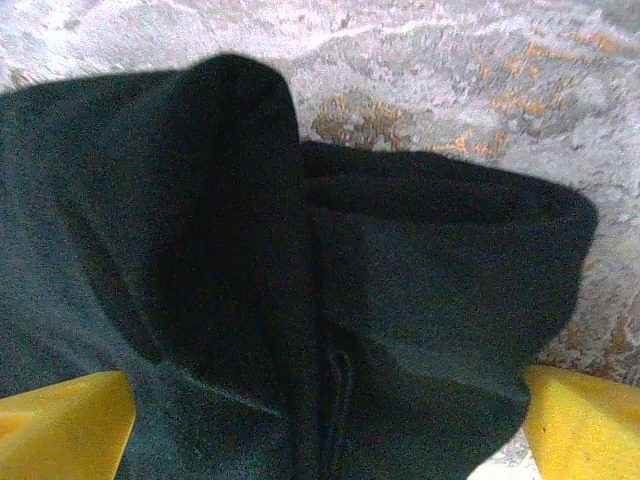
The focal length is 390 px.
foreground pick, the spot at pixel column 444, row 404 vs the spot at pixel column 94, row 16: spot at pixel column 444, row 404
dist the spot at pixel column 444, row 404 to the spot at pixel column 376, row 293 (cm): 3.4
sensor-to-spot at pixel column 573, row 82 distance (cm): 8.2
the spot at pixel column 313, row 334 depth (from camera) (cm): 7.8
